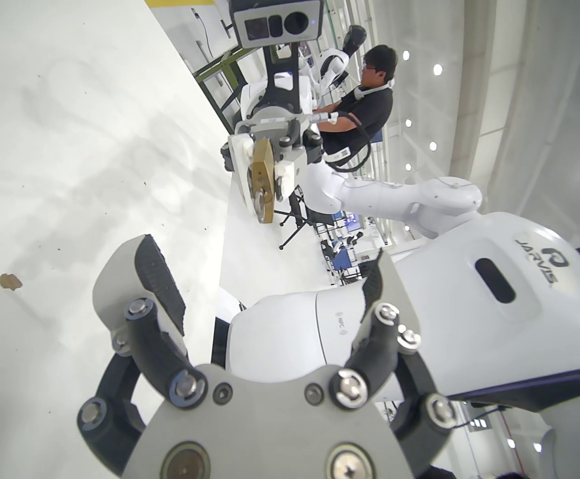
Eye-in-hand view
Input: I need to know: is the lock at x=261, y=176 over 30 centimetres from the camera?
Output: No.
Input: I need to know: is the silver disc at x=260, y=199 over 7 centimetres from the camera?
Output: Yes.
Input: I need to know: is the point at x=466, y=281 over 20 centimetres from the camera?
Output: Yes.
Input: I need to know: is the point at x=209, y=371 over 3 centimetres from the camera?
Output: Yes.
